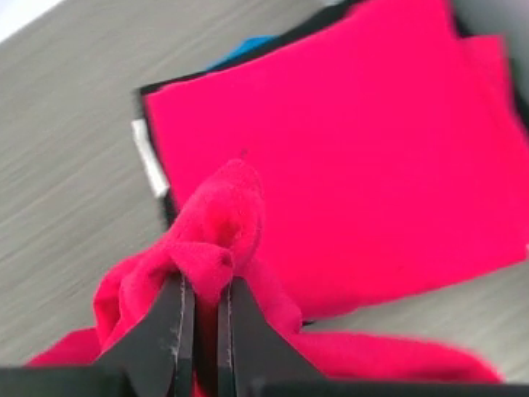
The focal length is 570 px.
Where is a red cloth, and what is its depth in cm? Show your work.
Pixel: (381, 134)
Edges: (307, 38), (404, 296)
Size in pixels = √((404 - 307)² + (296 - 38)²) = 276 px
Actual size ≈ 20.0 cm
Depth = focal length × actual size / size in pixels = 570 × 20.0 / 276 = 41.3 cm
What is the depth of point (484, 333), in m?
0.436
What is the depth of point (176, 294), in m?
0.125
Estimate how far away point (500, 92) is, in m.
0.382
